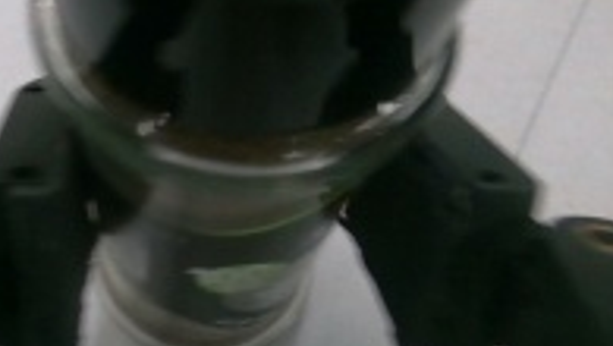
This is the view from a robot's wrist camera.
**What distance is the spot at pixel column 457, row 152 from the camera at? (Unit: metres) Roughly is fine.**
0.08 m

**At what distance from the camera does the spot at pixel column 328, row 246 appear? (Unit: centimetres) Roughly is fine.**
14 cm

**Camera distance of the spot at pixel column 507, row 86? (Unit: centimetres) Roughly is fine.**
17 cm

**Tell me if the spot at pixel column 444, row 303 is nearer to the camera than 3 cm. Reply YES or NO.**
NO

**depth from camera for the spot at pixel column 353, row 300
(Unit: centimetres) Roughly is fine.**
14 cm

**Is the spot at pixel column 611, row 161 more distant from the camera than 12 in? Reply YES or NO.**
NO

